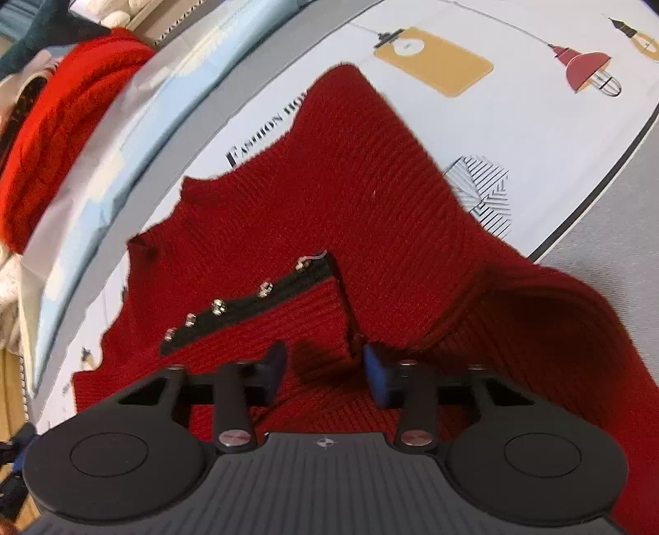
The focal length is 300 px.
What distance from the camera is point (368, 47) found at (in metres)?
0.258

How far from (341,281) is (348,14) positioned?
36.3 centimetres

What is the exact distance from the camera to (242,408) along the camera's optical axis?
69mm

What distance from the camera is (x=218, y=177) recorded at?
0.861 feet

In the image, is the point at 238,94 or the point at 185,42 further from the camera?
the point at 185,42

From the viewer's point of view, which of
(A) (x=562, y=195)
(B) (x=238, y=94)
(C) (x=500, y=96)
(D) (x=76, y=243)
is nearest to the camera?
(A) (x=562, y=195)

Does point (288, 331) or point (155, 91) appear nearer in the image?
point (288, 331)

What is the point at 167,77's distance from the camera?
44.5 cm

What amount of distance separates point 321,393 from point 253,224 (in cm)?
13.9

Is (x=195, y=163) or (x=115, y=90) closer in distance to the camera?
(x=195, y=163)

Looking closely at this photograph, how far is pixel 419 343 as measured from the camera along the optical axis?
0.132m

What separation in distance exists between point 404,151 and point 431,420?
14.7 cm

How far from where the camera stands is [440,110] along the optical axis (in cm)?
20.6

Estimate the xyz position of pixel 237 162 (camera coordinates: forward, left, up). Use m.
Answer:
(0.300, 0.091, 0.119)

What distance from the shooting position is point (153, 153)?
1.337 ft

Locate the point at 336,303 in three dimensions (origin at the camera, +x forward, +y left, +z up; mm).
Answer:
(155, -6, -13)

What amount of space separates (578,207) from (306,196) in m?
0.184

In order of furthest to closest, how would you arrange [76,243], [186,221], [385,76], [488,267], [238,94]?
[76,243] → [238,94] → [186,221] → [385,76] → [488,267]

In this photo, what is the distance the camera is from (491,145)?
182 mm

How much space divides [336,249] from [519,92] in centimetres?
19.7

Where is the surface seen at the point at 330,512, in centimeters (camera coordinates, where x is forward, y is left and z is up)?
(3.9, -0.1, -3.7)

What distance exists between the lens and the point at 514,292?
0.380 ft

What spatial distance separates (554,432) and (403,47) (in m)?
0.323
